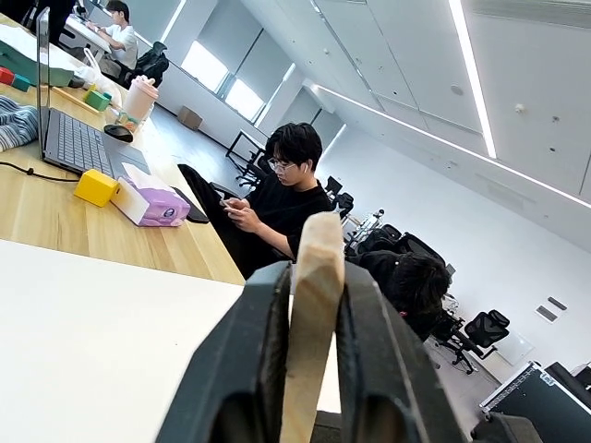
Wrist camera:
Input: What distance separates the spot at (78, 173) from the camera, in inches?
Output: About 23.4 in.
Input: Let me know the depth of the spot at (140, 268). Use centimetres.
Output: About 46.4 cm.
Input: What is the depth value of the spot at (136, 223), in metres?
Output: About 0.580 m.
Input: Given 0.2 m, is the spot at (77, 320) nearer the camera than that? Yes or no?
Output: No.
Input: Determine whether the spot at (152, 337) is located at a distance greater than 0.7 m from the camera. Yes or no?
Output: No.
